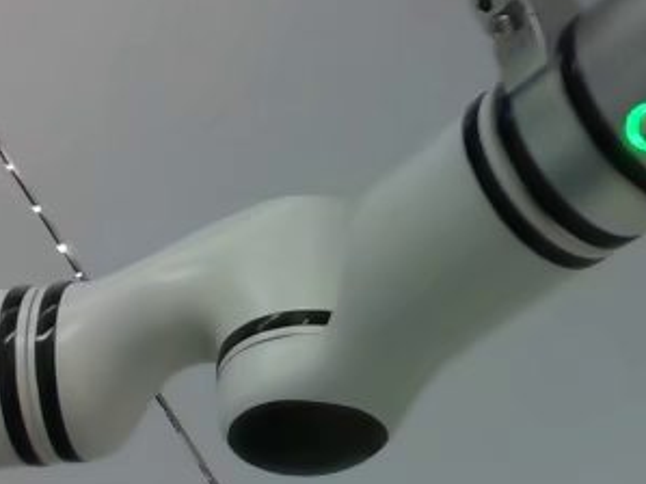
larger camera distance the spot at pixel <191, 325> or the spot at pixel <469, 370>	the spot at pixel <469, 370>
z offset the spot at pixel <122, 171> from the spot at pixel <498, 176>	50 cm
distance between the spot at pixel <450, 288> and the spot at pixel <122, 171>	52 cm
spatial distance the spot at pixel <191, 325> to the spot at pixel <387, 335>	8 cm
